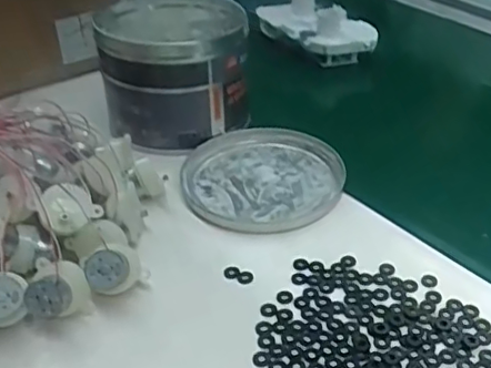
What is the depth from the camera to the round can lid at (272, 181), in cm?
52.3
